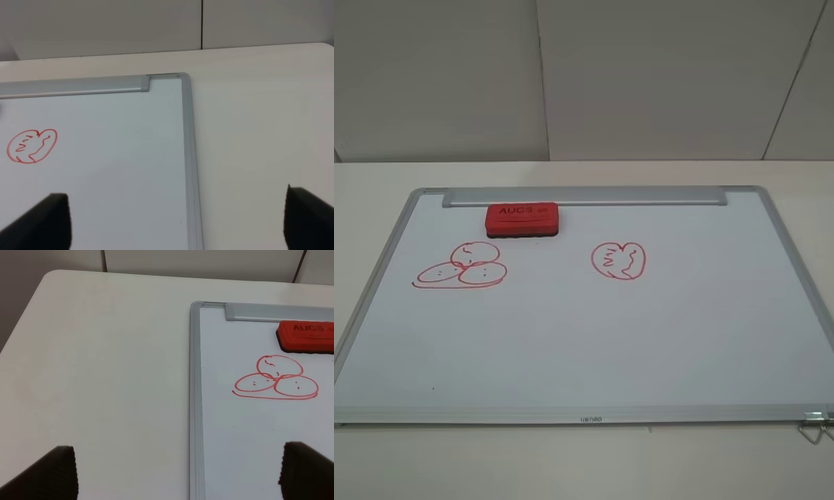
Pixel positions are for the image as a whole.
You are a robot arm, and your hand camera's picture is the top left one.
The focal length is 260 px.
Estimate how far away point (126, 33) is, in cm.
61.9
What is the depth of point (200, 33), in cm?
62.1
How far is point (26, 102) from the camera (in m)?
0.538
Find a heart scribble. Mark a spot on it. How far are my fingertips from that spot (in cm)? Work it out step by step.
Where the fingertips would meet: at (178, 204), depth ≈ 11.6 cm
Heart scribble: at (31, 146), depth ≈ 45.8 cm
Ahead = object depth - fingertip depth = 45.8 - 11.6 = 34.2 cm
Right of the fingertips ≈ -24.2 cm
Down from the fingertips ≈ 1.3 cm
Total distance = √(ahead² + right² + down²) = √(34.2² + (-24.2)² + 1.3²) = 41.9 cm
